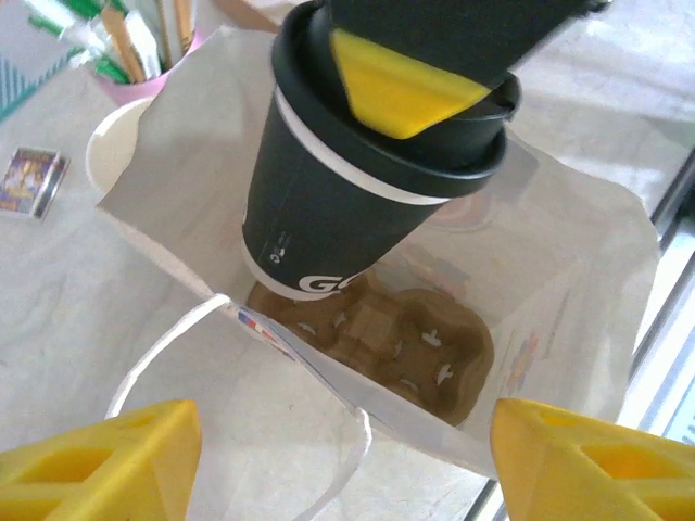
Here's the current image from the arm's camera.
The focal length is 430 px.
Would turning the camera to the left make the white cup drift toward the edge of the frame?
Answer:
no
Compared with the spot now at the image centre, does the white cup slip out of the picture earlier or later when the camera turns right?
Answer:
earlier
